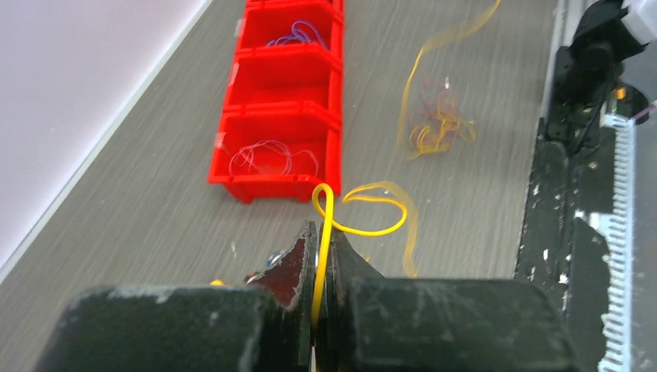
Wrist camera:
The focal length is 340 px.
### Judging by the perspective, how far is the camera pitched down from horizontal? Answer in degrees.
63°

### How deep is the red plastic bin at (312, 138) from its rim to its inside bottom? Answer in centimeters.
7.6 centimetres

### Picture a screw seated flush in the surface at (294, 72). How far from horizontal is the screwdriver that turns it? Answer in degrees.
1°

